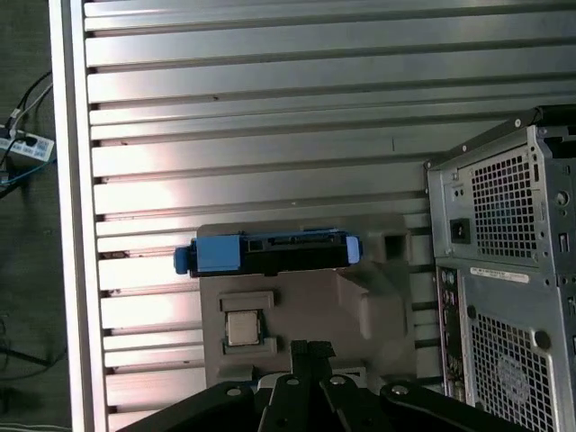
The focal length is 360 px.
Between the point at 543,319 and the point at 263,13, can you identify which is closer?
the point at 543,319

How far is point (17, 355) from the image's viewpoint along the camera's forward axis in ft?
3.75

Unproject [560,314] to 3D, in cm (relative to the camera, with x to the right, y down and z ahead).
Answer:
(16.2, 5.6, 20.9)

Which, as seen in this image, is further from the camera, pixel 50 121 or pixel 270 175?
pixel 50 121

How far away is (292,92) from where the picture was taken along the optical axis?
0.39 m

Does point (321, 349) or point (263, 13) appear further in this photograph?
point (263, 13)

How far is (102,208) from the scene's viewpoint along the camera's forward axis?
37.8 centimetres

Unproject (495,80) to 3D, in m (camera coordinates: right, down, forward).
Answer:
(0.234, -0.156, 0.395)

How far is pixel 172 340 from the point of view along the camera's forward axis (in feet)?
1.23

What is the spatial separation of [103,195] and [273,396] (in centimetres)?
34.4

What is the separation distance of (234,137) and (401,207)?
0.20 m

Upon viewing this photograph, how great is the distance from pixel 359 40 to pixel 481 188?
0.692 feet

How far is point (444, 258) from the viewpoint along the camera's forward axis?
359 mm

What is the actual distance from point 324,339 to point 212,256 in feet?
0.66

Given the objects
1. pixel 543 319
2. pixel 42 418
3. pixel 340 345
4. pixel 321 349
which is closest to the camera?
pixel 321 349

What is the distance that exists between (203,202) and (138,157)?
8.6cm

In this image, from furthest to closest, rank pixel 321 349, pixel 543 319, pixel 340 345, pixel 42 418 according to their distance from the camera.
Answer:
1. pixel 42 418
2. pixel 340 345
3. pixel 543 319
4. pixel 321 349

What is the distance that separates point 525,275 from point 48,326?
1.39m

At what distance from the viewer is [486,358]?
0.29 meters

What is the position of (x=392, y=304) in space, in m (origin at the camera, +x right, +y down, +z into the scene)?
(0.070, 0.055, 0.233)

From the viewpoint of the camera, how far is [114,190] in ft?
1.24

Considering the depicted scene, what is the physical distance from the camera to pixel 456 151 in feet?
1.02

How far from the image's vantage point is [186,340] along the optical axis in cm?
37.4
